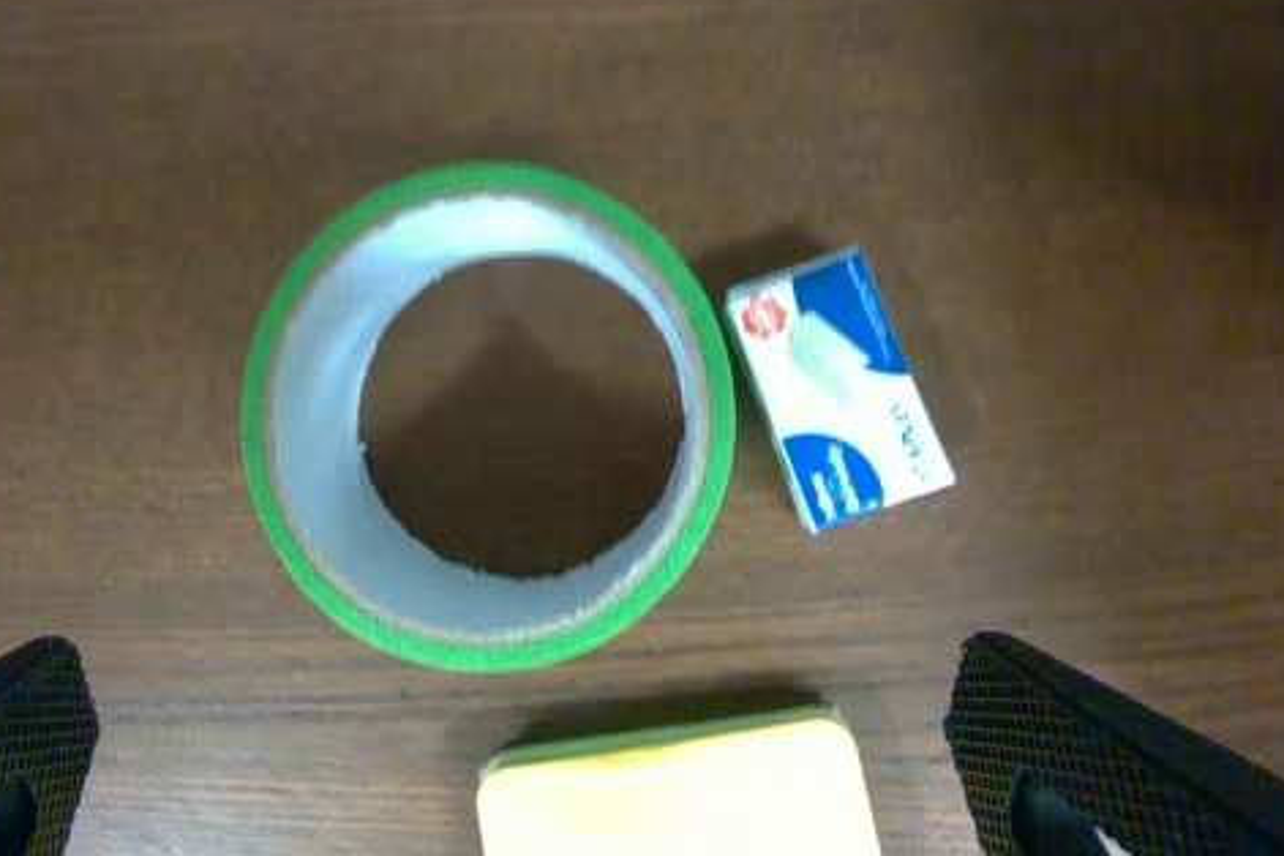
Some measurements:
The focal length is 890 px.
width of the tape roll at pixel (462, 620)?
0.090 meters.

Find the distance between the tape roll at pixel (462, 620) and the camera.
0.163 meters.

